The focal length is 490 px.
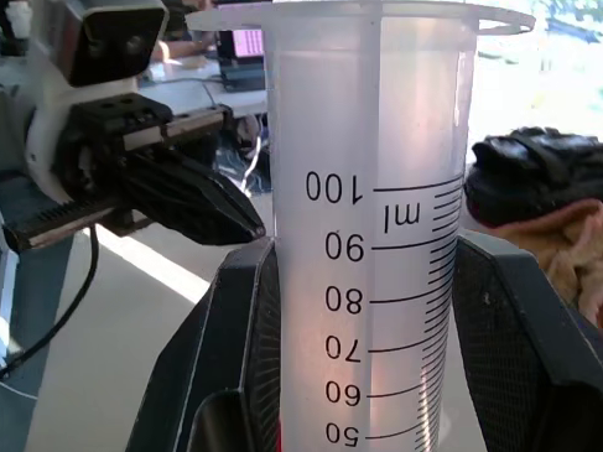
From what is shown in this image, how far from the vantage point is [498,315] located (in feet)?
0.24

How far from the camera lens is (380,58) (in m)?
0.07

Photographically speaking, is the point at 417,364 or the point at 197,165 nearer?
the point at 417,364

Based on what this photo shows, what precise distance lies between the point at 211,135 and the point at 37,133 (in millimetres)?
81

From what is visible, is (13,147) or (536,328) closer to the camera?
(536,328)

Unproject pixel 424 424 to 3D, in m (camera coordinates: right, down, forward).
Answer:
(0.026, 0.043, 0.103)

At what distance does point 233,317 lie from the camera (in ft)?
0.23

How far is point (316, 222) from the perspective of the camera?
0.283 ft

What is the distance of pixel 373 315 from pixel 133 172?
158mm

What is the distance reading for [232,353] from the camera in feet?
0.21

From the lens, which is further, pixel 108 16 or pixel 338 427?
pixel 108 16

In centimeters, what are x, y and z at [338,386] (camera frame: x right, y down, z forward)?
(0.7, 3.2, 9.6)

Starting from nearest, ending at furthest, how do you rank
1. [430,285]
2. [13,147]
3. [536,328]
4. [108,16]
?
[536,328] < [430,285] < [108,16] < [13,147]

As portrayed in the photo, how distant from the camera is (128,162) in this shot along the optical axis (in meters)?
0.21

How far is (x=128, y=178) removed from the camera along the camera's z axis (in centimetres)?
21.4

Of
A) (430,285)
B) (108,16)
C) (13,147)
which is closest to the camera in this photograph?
(430,285)

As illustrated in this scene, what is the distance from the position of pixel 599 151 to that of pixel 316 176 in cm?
68.5

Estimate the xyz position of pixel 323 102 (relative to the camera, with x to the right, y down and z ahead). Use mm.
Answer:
(4, -20, 80)

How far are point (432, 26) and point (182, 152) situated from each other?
0.604ft

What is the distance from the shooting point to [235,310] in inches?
2.87

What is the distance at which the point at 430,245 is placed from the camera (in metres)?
0.09

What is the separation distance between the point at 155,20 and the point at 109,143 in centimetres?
5.8

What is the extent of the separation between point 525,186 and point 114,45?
0.52m
